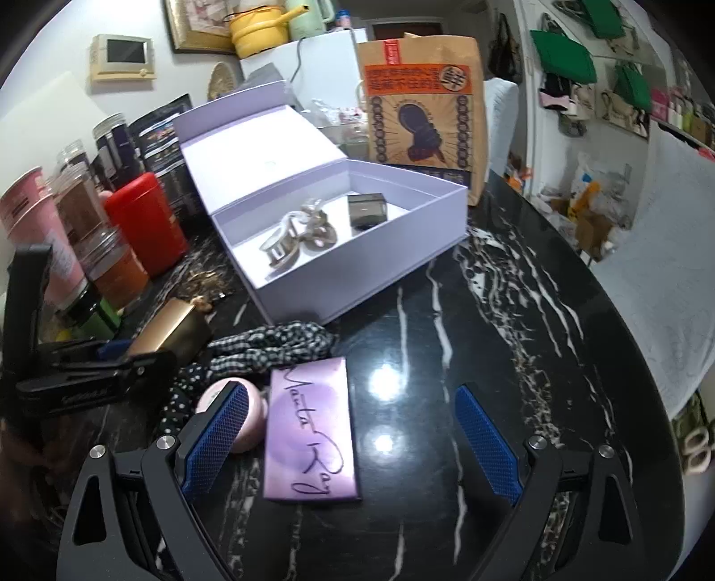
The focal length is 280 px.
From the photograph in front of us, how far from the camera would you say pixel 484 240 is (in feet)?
0.87

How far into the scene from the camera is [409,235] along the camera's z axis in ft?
0.73

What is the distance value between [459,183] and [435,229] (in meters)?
0.13

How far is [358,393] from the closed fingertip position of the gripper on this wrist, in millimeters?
44

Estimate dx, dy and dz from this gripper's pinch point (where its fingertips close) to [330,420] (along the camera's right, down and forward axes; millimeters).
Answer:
(-13, 27, 12)

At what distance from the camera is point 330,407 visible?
0.15m

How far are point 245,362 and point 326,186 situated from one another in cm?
30.1

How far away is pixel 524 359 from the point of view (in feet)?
0.52

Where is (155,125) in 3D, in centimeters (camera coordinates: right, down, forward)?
(-36.5, -33.4, 33.0)

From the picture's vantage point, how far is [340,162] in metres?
0.37

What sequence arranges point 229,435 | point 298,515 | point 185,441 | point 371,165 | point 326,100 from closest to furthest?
point 185,441 < point 229,435 < point 298,515 < point 371,165 < point 326,100

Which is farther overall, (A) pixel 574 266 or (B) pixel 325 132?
(B) pixel 325 132

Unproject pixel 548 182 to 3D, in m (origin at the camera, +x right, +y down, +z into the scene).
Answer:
(1.450, -0.907, 1.494)

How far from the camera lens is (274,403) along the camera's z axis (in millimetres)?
155

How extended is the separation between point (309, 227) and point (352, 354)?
0.487 ft

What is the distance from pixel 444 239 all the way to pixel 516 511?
24.4 centimetres

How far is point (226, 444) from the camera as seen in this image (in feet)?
0.28

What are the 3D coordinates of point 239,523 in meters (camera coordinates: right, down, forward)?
(-0.065, 0.126, 0.113)

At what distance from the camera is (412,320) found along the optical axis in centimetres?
20.4

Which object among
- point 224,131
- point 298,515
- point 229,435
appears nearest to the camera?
point 229,435

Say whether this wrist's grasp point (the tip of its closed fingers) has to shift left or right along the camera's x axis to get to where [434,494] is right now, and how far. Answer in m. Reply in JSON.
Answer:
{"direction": "right", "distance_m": 0.042}

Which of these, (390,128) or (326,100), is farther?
(326,100)

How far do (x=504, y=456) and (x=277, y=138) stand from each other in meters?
0.47

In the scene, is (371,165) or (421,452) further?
(371,165)

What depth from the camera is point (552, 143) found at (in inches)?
50.51

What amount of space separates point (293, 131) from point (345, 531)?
505 mm

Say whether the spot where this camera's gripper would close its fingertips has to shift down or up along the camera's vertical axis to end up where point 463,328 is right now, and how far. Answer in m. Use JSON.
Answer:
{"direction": "up", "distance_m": 0.020}
